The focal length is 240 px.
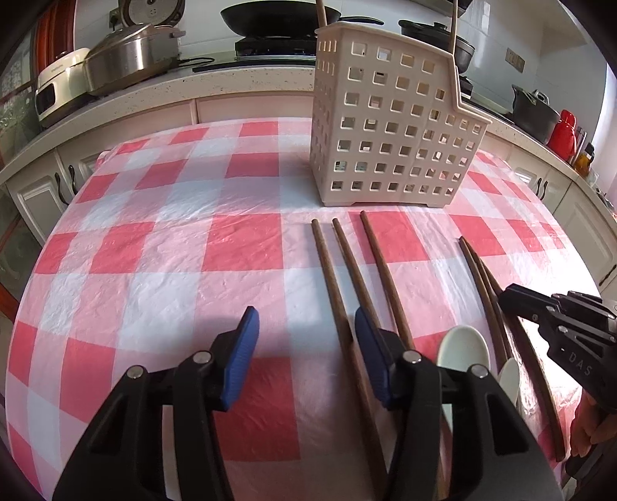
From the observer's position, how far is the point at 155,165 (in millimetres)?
245

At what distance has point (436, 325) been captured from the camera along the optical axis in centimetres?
13.6

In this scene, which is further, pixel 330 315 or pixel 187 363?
pixel 330 315

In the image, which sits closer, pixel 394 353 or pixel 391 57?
pixel 394 353

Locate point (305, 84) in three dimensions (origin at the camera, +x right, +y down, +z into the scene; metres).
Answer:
(-0.004, -0.259, 0.298)

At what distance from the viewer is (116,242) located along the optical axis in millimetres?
160

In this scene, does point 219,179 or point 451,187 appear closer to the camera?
point 451,187

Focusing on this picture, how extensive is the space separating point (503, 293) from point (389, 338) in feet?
0.44

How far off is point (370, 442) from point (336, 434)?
1.8 cm

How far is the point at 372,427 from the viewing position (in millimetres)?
95

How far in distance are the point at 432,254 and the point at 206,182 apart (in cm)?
22.2

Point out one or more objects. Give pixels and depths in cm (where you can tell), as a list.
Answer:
- wok (278, 15)
- beige perforated utensil basket (390, 127): 15.1 cm
- red thermos (563, 130)
- rice cooker (58, 89)

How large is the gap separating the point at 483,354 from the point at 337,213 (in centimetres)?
15.6

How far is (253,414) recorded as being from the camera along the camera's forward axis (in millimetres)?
97

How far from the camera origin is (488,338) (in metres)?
0.13

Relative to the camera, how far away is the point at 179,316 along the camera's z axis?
128 mm

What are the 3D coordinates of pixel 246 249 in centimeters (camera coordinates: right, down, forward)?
(-4.3, -0.3, 16.5)

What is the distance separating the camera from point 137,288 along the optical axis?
0.446 feet
